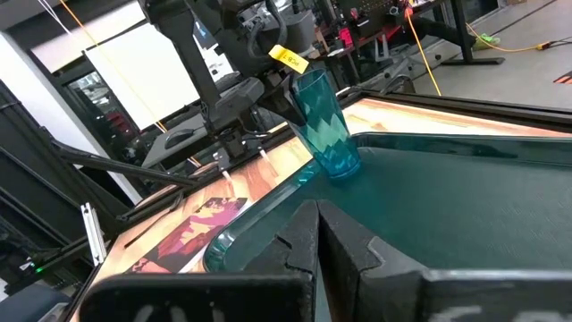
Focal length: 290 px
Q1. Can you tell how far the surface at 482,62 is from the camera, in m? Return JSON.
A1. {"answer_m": 2.702}

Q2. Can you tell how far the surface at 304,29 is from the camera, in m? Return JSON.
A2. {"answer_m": 0.323}

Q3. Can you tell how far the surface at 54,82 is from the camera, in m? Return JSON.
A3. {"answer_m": 3.038}

